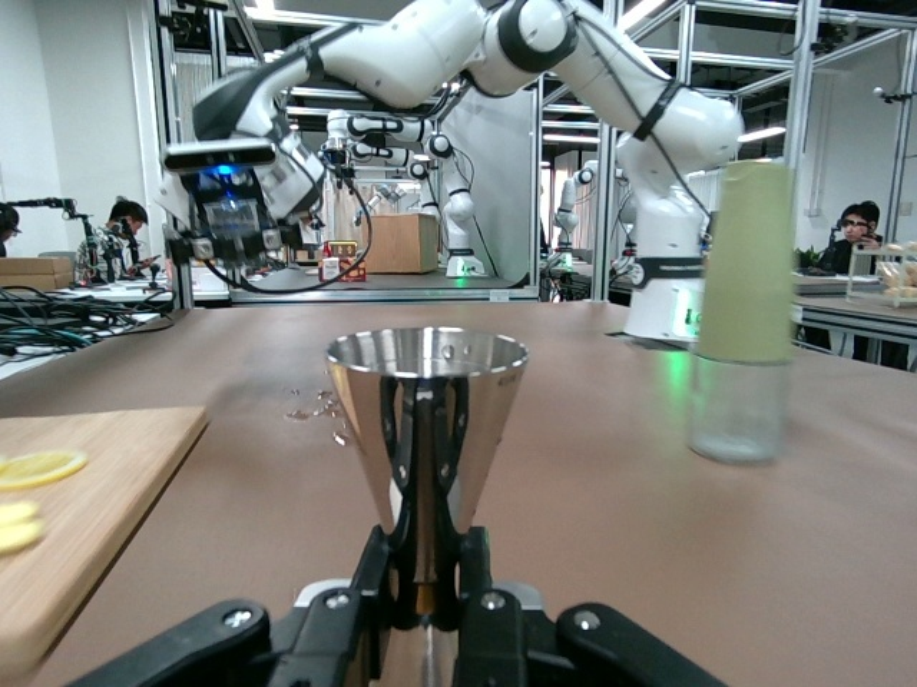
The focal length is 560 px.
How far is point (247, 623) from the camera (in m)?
0.11
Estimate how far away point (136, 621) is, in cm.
25.5
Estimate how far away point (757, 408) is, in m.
0.44
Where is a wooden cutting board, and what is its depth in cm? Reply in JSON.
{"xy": [135, 450], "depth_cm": 42.1}
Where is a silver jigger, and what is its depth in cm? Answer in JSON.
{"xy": [427, 392], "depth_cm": 10.8}
